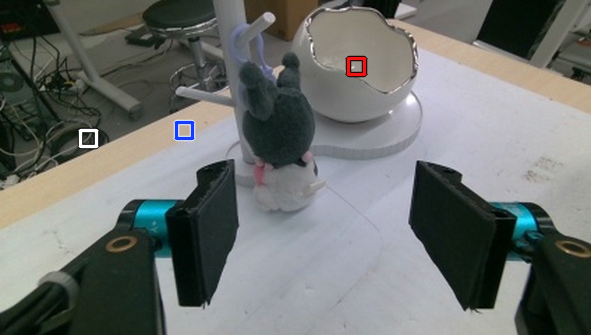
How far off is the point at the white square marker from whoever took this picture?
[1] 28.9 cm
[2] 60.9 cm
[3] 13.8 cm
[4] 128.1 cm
4
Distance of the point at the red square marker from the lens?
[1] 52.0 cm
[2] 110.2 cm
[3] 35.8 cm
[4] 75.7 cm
3
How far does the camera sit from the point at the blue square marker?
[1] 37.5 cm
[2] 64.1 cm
1
